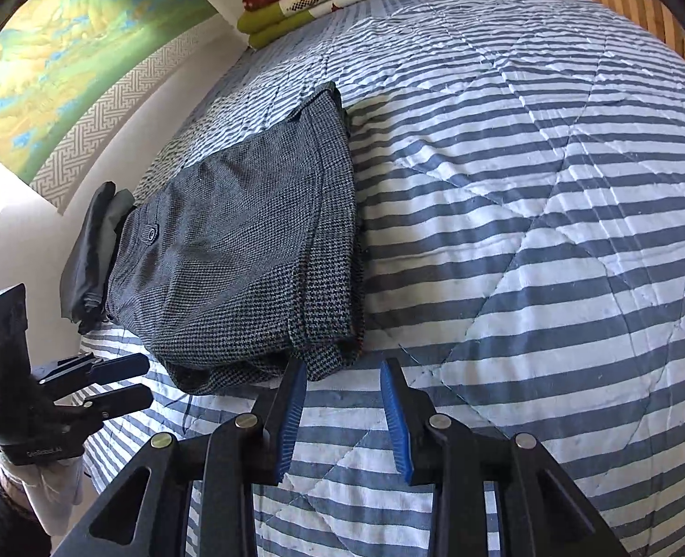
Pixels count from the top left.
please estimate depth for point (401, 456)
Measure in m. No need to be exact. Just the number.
0.07

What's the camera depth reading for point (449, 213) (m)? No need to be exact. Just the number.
0.16

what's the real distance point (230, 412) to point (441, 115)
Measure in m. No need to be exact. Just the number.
0.27

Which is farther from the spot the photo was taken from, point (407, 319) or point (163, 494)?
point (407, 319)

